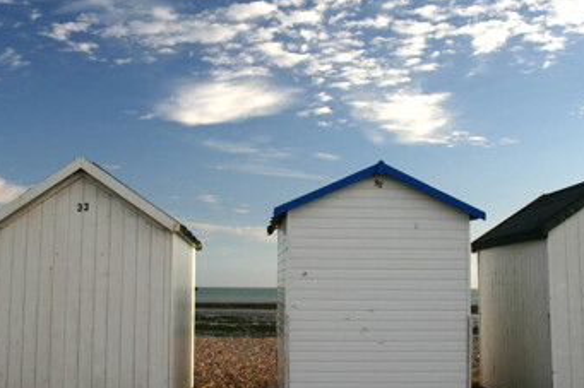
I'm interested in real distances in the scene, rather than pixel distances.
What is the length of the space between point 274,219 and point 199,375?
618 cm

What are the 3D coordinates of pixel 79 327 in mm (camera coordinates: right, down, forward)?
(-3449, 2167, 12431)

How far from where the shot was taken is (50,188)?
41.0ft

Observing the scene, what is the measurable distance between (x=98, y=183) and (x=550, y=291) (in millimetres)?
7707

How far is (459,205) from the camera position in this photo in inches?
488

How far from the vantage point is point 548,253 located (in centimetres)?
1246

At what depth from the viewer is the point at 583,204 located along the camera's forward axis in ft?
41.2

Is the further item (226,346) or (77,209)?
(226,346)

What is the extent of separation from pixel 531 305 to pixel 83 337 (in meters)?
7.68

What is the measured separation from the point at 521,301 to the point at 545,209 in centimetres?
195

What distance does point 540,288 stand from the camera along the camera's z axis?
12843 millimetres

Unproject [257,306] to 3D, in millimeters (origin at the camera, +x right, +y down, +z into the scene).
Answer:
(-2687, 8932, 60082)

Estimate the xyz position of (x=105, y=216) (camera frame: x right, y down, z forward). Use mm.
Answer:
(-3090, 364, 12576)

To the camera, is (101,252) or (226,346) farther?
(226,346)

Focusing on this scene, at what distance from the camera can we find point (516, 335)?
14.1 meters

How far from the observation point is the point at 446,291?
12427 mm

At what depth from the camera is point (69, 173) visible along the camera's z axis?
40.5 feet

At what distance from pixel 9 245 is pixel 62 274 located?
1005mm

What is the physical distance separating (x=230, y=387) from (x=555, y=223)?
7.55 metres

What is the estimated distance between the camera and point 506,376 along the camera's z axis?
14.6m

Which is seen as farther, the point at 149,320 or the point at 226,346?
the point at 226,346
